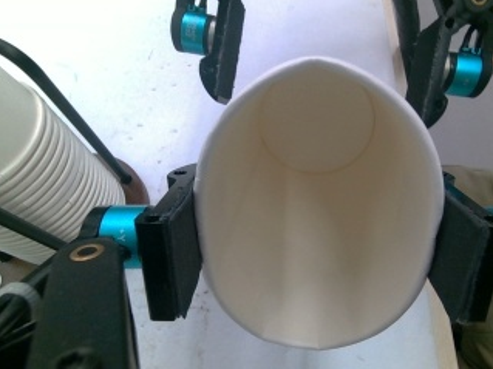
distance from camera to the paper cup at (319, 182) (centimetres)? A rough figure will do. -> Estimated at 15 cm.
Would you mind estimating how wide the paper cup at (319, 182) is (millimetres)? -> I'd estimate 63 mm.
